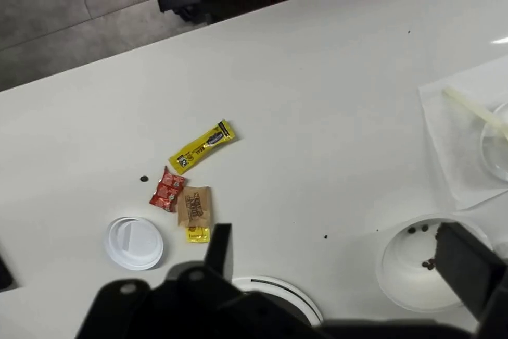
Does the right side of the frame lie nearer to the white cup lid than the left side does?
no
Suppose a fan blew on the white cup lid from the side that faces the centre of the picture. Which way would it get pushed, left or right?
left
